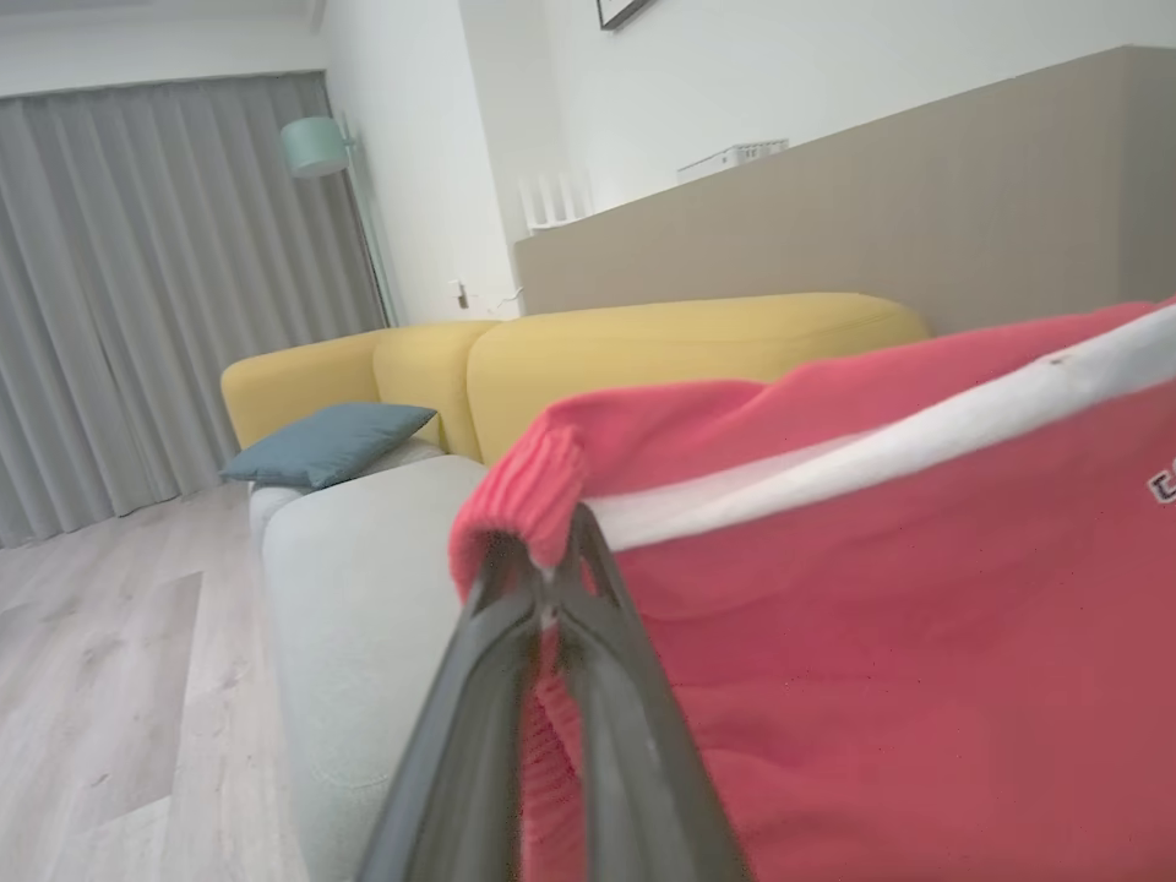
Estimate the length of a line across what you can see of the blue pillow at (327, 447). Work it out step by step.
True size ≈ 49.7 cm
Edges: (256, 480), (416, 407)
Size in the image = √((416 − 256)² + (480 − 407)²) = 176 px
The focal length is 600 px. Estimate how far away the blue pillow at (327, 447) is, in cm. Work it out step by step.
Depth = focal length × true size / size in the image = 600 × 49.7 / 176 = 169.4 cm
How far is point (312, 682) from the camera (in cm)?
74.4
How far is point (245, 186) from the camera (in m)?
3.166
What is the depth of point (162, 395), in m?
3.146
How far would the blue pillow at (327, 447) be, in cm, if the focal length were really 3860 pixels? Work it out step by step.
Depth = focal length × true size / size in the image = 3860 × 49.7 / 176 = 1090.0 cm
